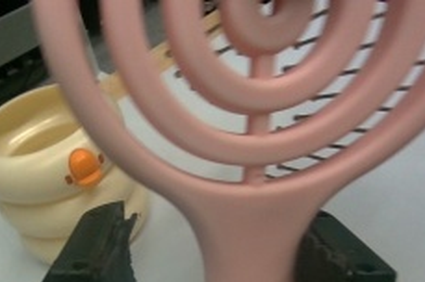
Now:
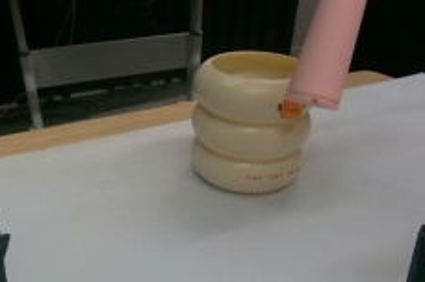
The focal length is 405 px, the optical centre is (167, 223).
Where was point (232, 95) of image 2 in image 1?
[9, 182]
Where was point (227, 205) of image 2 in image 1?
out of view
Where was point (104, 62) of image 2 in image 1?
out of view
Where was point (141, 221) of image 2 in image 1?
out of view
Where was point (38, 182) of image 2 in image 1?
out of view
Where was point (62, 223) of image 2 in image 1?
out of view
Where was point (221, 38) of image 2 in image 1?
out of view
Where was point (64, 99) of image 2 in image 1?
out of view
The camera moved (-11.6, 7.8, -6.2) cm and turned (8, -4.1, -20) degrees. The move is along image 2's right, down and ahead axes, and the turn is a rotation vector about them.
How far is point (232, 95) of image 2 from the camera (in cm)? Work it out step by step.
In image 1: (9, 182)
Lens distortion: small
With the camera's turn undone = (9, 182) rotated by (-8, 4.1, 20) degrees = (56, 193)
Disparity in x = 56 − 232 = -176 px
Pixels from centre = 56 − 167 = -111 px
Depth = (focal length × move right − pixels from centre × move ahead) / disparity = (405 × (-11.6) − (-111) × (-6.2)) / (-176) = (-4698 − 688.2) / (-176) = -5386.2 / (-176) = 30.6 cm
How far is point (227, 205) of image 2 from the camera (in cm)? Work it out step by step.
In image 1: out of view, so can't triangulate
Estimated depth ≈ 34.2 cm
